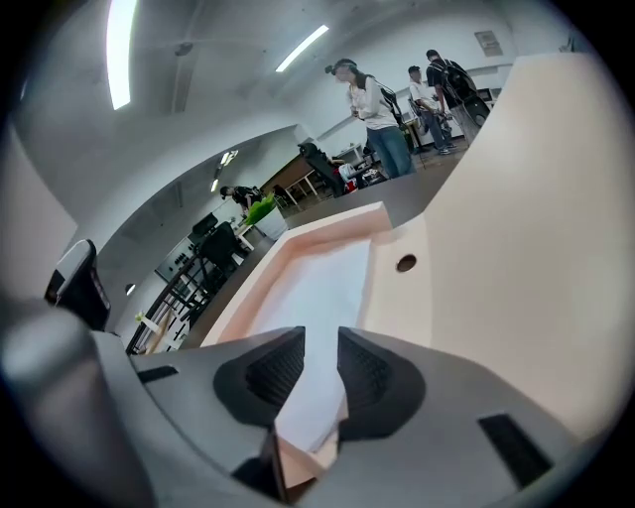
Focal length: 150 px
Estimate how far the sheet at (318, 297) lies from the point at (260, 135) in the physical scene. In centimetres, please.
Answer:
396.5 centimetres
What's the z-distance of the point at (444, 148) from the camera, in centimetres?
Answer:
196.3 centimetres
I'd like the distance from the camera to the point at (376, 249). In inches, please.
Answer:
8.2 inches
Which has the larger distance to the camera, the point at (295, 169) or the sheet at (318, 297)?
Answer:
The point at (295, 169)
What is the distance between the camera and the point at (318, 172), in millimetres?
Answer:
1307 millimetres
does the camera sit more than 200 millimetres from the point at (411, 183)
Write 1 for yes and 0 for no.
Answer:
1
